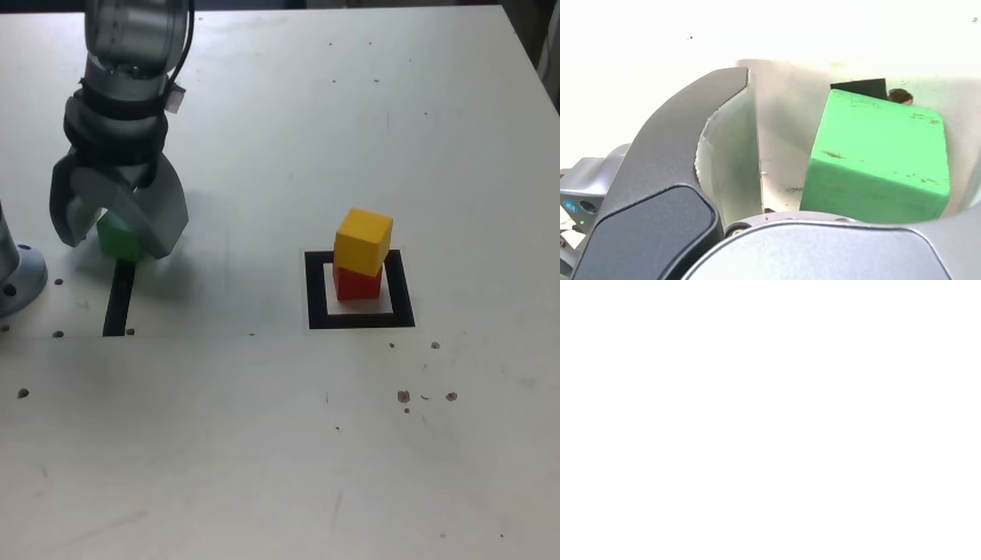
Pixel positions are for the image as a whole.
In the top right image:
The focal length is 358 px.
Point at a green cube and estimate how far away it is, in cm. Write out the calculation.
Location: (880, 159)
Endpoints: (813, 149), (949, 174)
Span in the image = sqrt((949 - 813)^2 + (174 - 149)^2) = 138 px
True span ≈ 4.0 cm
Depth = focal length * true span / span in the image = 358 * 4.0 / 138 = 10.4 cm
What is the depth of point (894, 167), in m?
0.105
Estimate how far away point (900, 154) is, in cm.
10.9
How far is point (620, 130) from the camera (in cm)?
19.9
